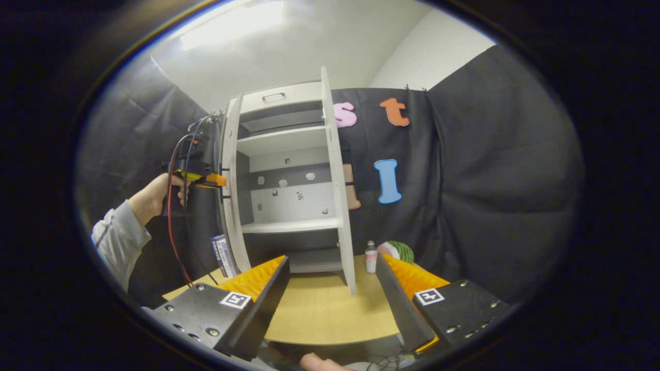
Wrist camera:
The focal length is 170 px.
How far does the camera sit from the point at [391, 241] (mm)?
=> 909 mm
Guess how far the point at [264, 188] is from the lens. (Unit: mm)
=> 982 mm
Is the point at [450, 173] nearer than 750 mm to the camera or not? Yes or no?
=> No
